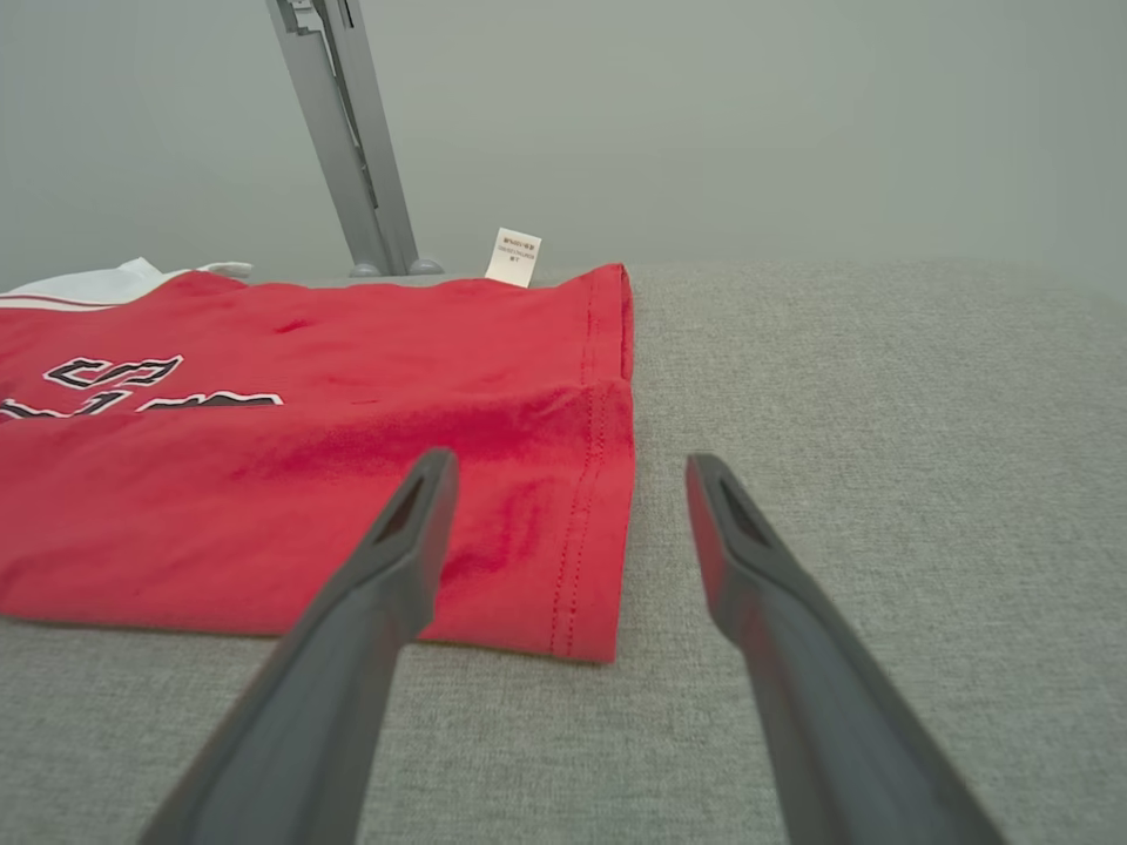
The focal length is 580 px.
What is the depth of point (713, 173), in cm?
59.6
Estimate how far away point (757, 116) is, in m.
0.559
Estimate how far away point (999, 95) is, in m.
0.540
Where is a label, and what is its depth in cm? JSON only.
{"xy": [513, 257], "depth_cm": 33.6}
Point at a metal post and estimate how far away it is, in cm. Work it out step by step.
Location: (352, 130)
Opposite edges: (314, 148), (386, 126)
Span in the image = sqrt((386 - 314)^2 + (148 - 126)^2) = 75 px
Physical span: about 7.9 cm
Depth = focal length * physical span / span in the image = 580 * 7.9 / 75 = 61.1 cm
